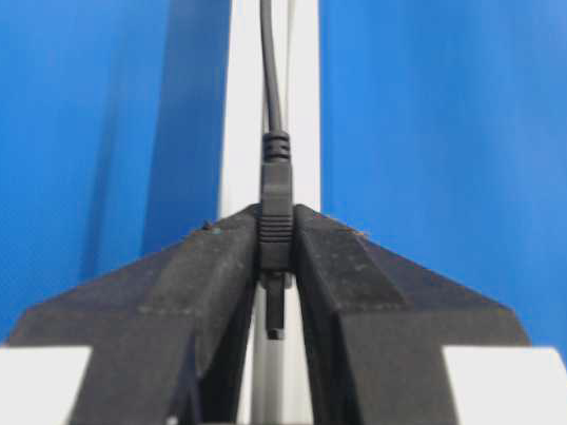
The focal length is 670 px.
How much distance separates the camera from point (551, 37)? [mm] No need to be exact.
280

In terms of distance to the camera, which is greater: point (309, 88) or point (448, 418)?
point (309, 88)

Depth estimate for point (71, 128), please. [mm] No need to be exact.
224

